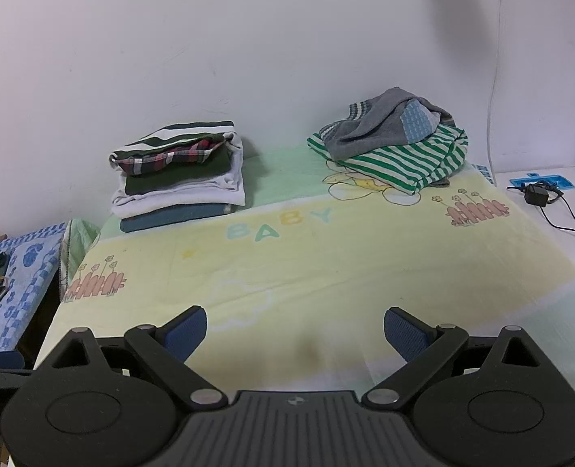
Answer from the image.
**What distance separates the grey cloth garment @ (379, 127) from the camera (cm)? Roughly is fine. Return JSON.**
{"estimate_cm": 55}

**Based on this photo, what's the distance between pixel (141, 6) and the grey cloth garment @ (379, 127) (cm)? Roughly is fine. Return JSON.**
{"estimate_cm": 58}

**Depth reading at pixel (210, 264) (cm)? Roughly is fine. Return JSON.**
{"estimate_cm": 42}

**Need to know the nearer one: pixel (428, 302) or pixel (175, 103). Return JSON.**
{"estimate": "pixel (428, 302)"}

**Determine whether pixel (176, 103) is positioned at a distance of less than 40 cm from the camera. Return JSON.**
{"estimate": false}

